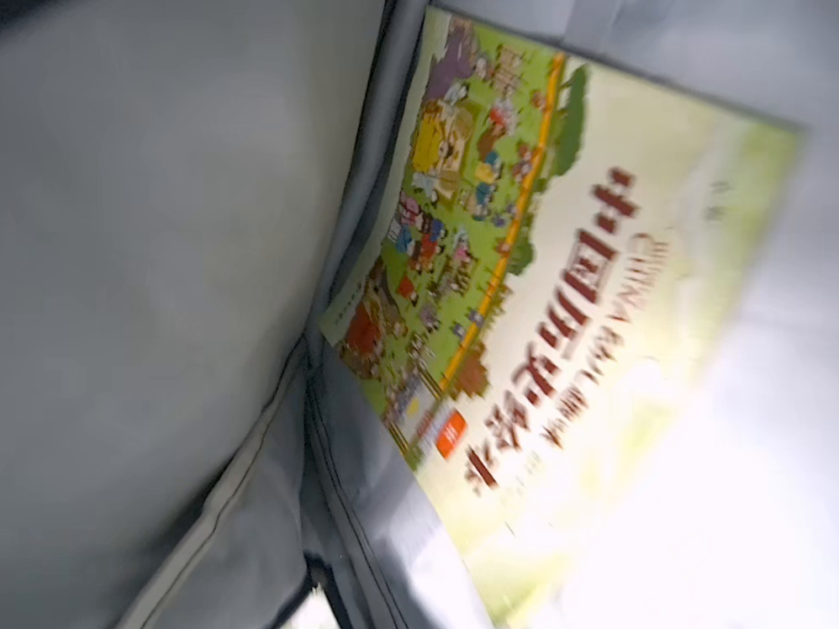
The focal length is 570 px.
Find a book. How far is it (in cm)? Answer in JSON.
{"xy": [533, 302], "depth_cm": 18.3}
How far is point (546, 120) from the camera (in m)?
0.18
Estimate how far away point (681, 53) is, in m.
0.15
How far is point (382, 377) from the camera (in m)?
0.25
